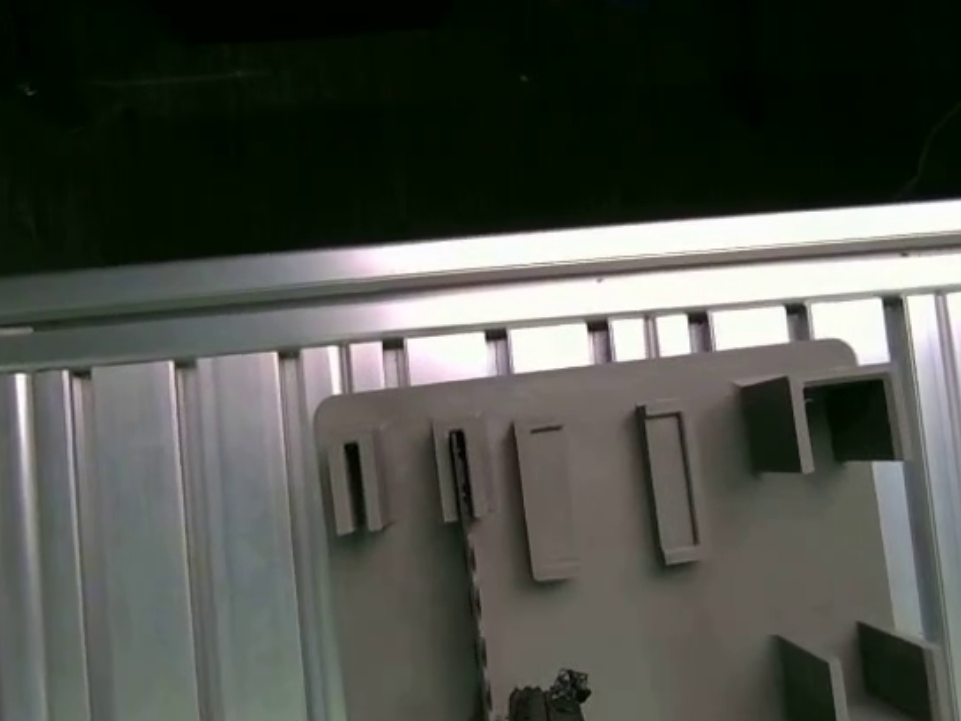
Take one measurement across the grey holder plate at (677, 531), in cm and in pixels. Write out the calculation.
Real span ≈ 20.4 cm
Edge pixels: (342, 645), (885, 582)
Span in pixels = √((885 − 342)² + (645 − 582)²) = 547 px
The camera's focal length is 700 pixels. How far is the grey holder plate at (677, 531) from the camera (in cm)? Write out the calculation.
Depth = focal length × real span ÷ span in pixels = 700 × 20.4 ÷ 547 = 26.1 cm
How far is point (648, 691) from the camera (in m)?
0.257
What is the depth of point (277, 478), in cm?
26.1
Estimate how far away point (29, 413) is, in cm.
25.9
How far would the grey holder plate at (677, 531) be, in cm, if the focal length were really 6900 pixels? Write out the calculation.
Depth = focal length × real span ÷ span in pixels = 6900 × 20.4 ÷ 547 = 257.3 cm
